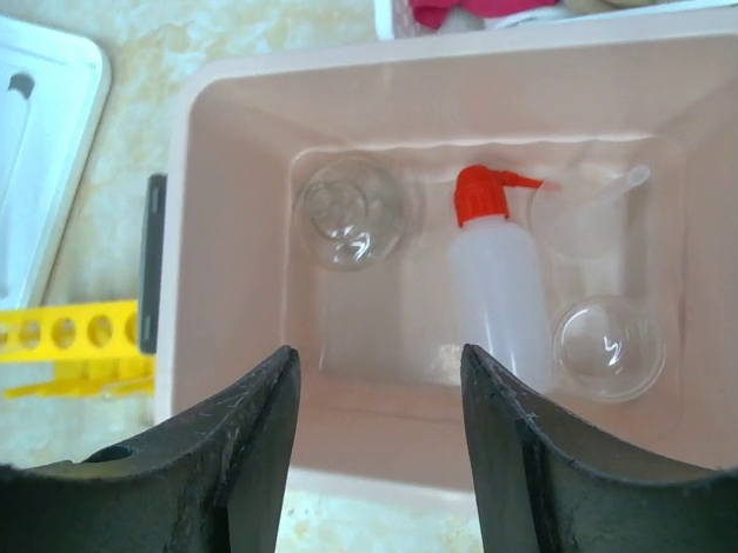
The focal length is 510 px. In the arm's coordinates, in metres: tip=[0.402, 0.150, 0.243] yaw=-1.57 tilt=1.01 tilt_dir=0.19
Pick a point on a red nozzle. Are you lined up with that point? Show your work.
Red nozzle: at (479, 197)
Going straight down, the gripper lands at: (473, 348)
Gap right in the image ≈ 0.011 m
Gap up in the image ≈ 0.097 m
Image right, in the arm's axes = (cos(yaw), sin(yaw)) = (cos(-1.57), sin(-1.57)) = (0.001, -1.000)
Image up, in the arm's axes = (-sin(yaw), cos(yaw)) = (1.000, 0.001)
Move = gap right × image right + gap up × image up = 0.011 × (0.001, -1.000) + 0.097 × (1.000, 0.001) = (0.097, -0.011) m
Goal = tip + move = (0.402, 0.150) + (0.097, -0.011) = (0.499, 0.139) m
Length of the move = √(0.097² + (-0.011)²) = 0.098 m
Lined up (within 0.02 m)? 0.098 ≥ 0.02, so no
